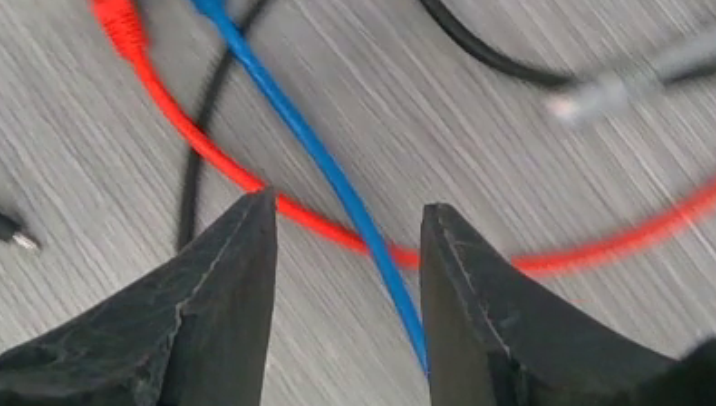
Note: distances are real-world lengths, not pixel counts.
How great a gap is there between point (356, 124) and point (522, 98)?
64mm

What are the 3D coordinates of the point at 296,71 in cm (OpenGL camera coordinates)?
(-2.3, 4.9, -28.9)

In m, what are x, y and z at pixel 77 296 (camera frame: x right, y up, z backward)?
(-0.101, -0.033, -0.285)

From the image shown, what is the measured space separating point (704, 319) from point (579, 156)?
78mm

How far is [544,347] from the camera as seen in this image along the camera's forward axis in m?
0.080

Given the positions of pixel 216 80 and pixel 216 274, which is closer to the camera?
pixel 216 274

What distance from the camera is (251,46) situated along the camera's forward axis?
0.944ft

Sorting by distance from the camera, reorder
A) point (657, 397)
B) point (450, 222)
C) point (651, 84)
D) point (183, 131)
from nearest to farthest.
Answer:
point (657, 397)
point (450, 222)
point (183, 131)
point (651, 84)

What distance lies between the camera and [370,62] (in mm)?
291

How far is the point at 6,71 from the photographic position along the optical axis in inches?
11.09

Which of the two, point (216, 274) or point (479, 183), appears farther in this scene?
point (479, 183)

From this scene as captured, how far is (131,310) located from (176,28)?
212 mm

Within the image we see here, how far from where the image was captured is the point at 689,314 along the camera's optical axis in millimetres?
300

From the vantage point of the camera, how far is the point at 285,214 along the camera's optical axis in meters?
0.282

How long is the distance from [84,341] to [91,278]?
0.216 metres

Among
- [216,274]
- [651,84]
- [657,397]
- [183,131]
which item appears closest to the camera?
[657,397]

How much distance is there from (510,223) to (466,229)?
0.571 ft

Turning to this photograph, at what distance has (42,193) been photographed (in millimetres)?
283

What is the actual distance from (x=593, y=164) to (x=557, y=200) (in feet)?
0.065

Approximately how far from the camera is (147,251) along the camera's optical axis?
0.938 feet

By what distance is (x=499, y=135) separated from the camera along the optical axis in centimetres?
29.5

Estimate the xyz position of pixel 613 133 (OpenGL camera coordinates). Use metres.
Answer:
(0.097, 0.027, -0.298)
